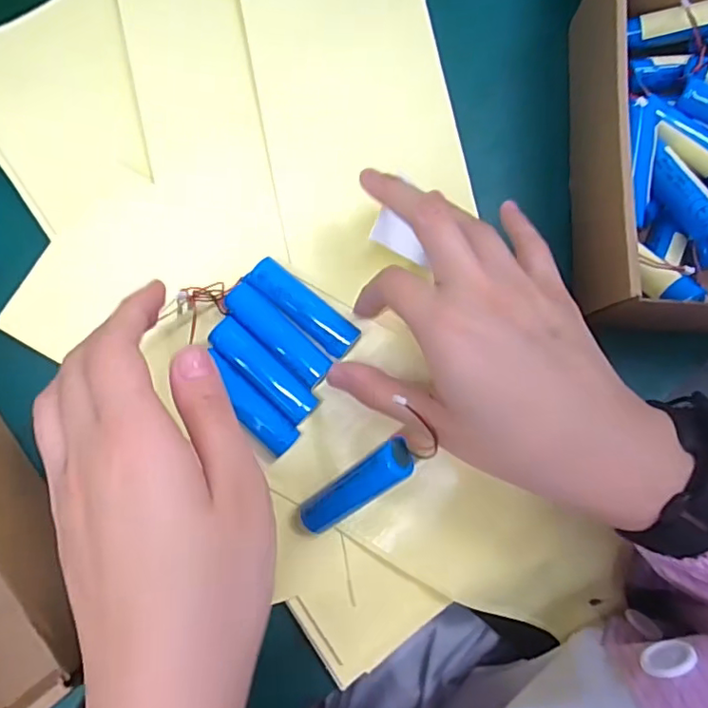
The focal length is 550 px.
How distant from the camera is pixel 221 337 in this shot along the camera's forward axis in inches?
11.36

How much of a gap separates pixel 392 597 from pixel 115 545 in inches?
6.39

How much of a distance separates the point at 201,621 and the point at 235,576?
15 millimetres

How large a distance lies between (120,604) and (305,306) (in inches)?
6.31

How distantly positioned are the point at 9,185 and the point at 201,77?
4.90 inches

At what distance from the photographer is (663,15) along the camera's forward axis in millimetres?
310

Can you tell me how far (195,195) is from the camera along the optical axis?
1.024ft

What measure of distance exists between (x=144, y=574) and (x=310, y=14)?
12.24 inches

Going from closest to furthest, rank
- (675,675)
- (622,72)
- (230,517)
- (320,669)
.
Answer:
(230,517) → (675,675) → (622,72) → (320,669)

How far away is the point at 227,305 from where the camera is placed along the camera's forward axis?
0.29 m

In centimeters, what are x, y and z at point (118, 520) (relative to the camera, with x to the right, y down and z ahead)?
(-7.4, 5.2, 17.9)

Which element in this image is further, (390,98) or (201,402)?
(390,98)

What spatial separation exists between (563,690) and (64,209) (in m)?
0.33

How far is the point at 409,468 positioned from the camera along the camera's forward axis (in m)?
0.25

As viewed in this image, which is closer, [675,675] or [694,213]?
[675,675]

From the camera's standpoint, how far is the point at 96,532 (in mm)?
181

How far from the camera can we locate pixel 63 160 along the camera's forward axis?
30.6cm

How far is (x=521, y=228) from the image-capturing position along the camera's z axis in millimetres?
273

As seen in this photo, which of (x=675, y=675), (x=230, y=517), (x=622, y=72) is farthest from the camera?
(x=622, y=72)

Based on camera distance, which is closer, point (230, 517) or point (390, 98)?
point (230, 517)

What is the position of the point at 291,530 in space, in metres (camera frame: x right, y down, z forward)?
(-0.032, 0.091, 0.295)

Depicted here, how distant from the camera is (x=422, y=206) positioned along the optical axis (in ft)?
0.78

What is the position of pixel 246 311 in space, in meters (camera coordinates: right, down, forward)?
(-0.056, -0.023, 0.290)
